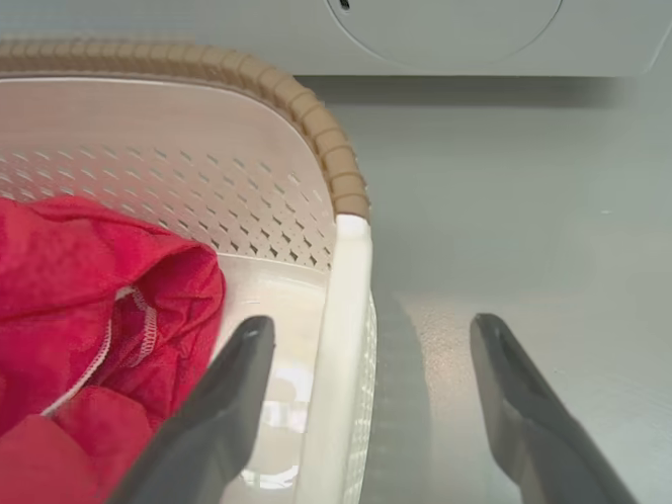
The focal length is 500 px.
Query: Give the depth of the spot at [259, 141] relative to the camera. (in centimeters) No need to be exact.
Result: 21 cm
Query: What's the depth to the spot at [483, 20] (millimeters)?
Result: 265 mm
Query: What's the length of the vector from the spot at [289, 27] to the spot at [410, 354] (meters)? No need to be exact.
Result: 0.19 m
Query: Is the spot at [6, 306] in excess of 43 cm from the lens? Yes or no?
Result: No
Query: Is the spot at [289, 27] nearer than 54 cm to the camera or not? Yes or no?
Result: Yes
